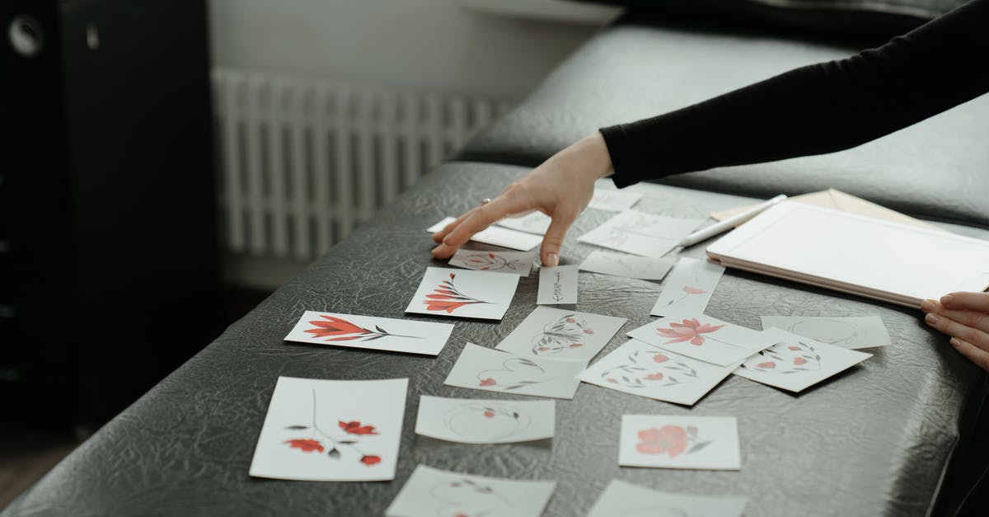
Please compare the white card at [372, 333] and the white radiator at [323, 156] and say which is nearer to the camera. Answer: white card
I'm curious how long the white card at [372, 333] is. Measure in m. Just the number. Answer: 0.129
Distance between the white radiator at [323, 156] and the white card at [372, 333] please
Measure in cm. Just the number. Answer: 148.0
